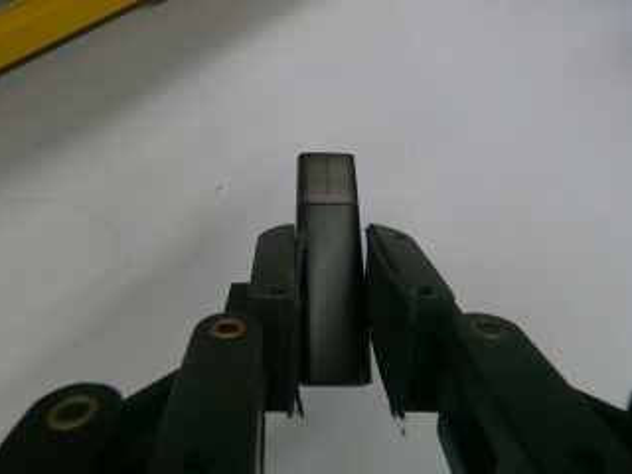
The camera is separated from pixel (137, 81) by 192 mm.
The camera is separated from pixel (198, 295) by 157 mm.
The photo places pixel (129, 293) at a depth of 154 mm.
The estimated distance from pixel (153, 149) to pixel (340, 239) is 121 mm.
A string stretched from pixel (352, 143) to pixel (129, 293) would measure 113 mm.
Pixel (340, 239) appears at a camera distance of 92 mm.
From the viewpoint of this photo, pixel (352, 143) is 194 mm away.
